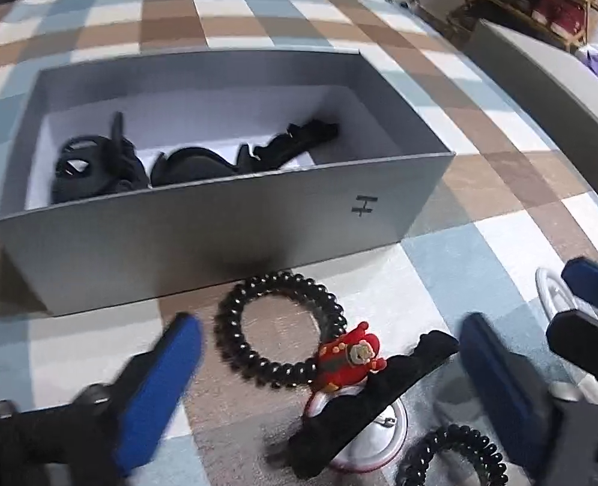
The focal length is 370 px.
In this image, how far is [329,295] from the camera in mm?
161

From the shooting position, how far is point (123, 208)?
104 millimetres

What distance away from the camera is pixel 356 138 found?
21.4 cm

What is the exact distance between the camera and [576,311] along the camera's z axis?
0.319 feet

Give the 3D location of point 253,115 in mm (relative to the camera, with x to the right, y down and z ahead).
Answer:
(-27, -75, 208)

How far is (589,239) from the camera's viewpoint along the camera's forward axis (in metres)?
0.241

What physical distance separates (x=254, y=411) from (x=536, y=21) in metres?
1.577

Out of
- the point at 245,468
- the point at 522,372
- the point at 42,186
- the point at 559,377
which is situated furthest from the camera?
the point at 559,377

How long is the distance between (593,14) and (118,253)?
168.2cm

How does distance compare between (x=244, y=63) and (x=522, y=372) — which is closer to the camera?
(x=522, y=372)

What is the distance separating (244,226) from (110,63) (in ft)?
0.353

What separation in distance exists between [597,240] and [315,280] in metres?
0.261

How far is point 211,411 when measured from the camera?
12.9cm

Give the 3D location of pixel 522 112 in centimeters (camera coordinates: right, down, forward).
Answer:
(26.2, -15.2, 35.9)

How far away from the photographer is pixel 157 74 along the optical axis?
16.2 cm

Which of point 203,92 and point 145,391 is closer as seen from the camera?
point 145,391

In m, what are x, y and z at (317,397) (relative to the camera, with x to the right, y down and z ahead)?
(0.007, 0.060, 0.136)

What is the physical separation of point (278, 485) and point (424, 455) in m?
0.059

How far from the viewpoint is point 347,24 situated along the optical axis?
0.389 metres

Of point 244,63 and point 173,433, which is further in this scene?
point 244,63

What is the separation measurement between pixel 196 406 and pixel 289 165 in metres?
0.141

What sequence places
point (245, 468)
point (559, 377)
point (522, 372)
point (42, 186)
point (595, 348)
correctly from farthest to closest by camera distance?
point (559, 377)
point (42, 186)
point (245, 468)
point (595, 348)
point (522, 372)

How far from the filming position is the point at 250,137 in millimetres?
219
